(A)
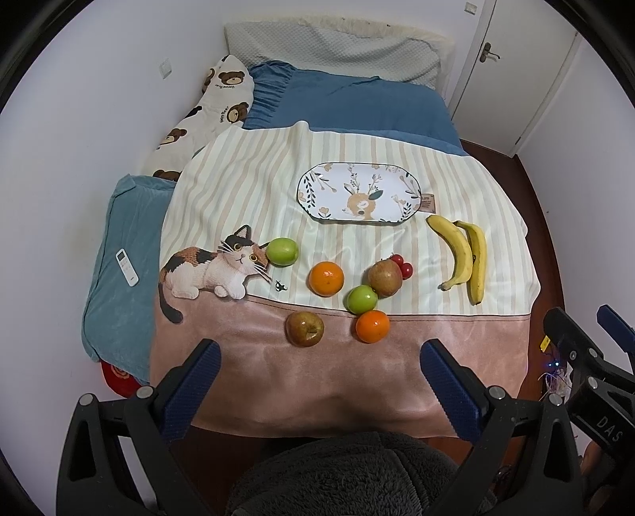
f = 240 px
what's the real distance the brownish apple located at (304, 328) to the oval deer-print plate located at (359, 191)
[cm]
31.7cm.
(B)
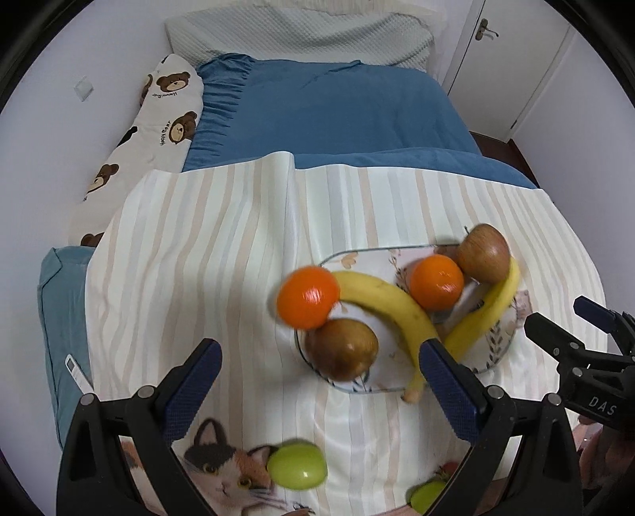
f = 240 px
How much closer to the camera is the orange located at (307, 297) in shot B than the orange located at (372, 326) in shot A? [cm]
19.2cm.
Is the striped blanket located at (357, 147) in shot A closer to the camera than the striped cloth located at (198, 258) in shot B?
No.
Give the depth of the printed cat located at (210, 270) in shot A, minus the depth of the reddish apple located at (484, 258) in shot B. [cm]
23.0cm.
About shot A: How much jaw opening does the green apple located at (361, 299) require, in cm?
5.9cm.
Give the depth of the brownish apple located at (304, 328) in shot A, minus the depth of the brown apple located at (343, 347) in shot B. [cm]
18.7cm.
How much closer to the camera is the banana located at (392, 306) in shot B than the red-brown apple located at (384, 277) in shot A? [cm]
17.4cm.
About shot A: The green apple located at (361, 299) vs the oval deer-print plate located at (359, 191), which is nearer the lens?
The green apple.
